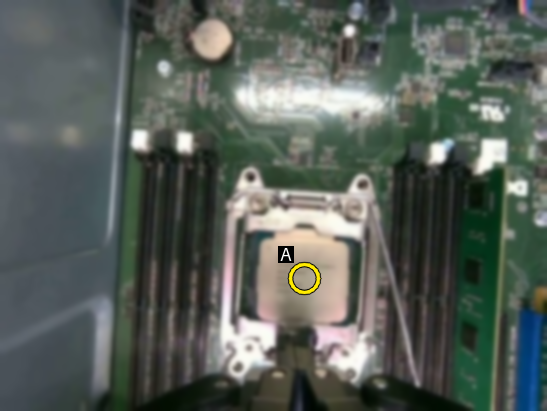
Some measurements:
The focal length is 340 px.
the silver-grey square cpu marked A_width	4.4cm
